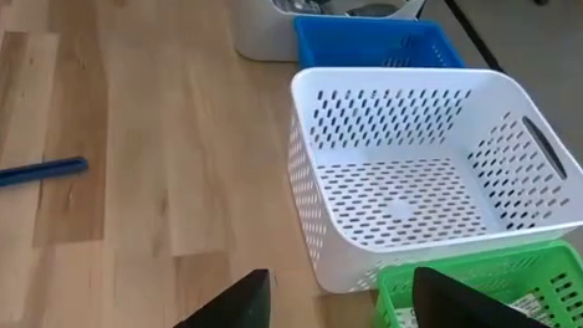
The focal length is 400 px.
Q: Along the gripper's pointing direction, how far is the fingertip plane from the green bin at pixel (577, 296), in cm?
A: About 14.2 centimetres, forward only.
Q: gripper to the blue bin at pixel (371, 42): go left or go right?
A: Pretty sure it's right.
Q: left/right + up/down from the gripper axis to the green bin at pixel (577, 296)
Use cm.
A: In the gripper's frame, pointing the fingers straight at the green bin at pixel (577, 296) calls for a shift of 17.4 centimetres to the right and 9.4 centimetres down.
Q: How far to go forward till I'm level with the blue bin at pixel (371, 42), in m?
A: The blue bin at pixel (371, 42) is 0.347 metres ahead.
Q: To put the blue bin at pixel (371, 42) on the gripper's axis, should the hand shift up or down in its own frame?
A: For pointing at the blue bin at pixel (371, 42), the required vertical shift in the gripper's frame is up.
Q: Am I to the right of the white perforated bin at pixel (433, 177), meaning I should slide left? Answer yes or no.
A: no
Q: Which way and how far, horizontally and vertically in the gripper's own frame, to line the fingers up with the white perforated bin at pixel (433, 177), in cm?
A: In the gripper frame, pointing the fingers straight at the white perforated bin at pixel (433, 177) calls for a shift of 10.1 centimetres to the right and 4.2 centimetres down.
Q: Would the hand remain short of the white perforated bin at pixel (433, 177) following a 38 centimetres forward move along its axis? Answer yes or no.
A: no
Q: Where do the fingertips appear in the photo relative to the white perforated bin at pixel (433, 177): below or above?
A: The fingertips appear below the white perforated bin at pixel (433, 177) in the photo.
